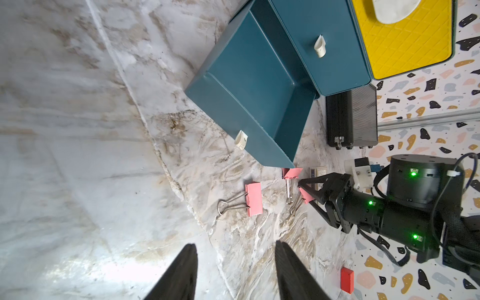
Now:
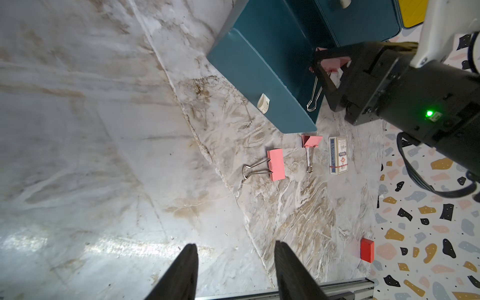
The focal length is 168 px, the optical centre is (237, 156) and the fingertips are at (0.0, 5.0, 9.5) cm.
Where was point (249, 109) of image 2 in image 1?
[228, 143]
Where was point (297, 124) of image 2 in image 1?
[275, 160]
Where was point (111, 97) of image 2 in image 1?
[70, 134]
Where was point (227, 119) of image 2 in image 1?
[204, 153]
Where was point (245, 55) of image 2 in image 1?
[221, 96]
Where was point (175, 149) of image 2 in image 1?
[142, 188]
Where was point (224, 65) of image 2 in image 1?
[201, 101]
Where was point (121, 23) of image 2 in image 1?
[90, 58]
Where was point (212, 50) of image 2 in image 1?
[190, 85]
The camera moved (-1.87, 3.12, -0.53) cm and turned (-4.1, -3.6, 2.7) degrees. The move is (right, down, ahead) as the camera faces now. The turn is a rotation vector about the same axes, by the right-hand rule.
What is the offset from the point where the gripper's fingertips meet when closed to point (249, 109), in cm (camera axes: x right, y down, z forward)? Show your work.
In image 1: (228, 143)
Lens distortion: small, but non-square pixels can throw off triangulation
Estimated depth ≈ 27.0 cm
Right of the camera ≈ 2.0 cm
Down from the camera ≈ -7.0 cm
From the fingertips = (right, down, depth) − fingertips = (2.0, -7.0, 27.0) − (0.0, 5.0, 9.5) = (2.0, -12.0, 17.5) cm
Between the fingers? no
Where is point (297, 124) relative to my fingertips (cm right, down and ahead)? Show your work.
In image 1: (275, 160)
Lens distortion: small, but non-square pixels can throw off triangulation
Estimated depth ≈ 27.3 cm
Right of the camera ≈ 9.8 cm
Down from the camera ≈ -4.8 cm
From the fingertips = (right, down, depth) − fingertips = (9.8, -4.8, 27.3) − (0.0, 5.0, 9.5) = (9.8, -9.8, 17.8) cm
Between the fingers? no
